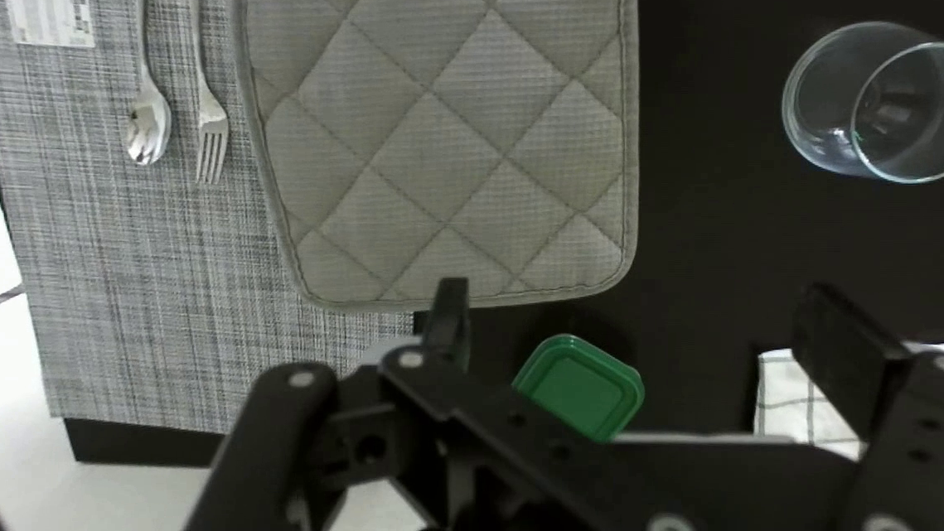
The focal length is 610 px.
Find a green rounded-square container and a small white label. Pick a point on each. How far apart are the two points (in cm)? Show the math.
Green rounded-square container: at (578, 386), depth ≈ 46.1 cm
Small white label: at (50, 11), depth ≈ 43.7 cm
Offset in the image plane ≈ 47.1 cm
Depth offset = 46.1 - 43.7 = 2.4 cm
Straight-line distance = sqrt(offset in the image plane^2 + depth offset^2) = sqrt(47.1^2 + 2.4^2) = 47.2 cm
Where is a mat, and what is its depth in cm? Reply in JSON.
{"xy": [443, 126], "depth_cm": 32.2}
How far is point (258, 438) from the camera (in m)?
0.092
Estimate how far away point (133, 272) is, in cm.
50.0
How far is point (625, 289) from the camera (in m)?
0.464
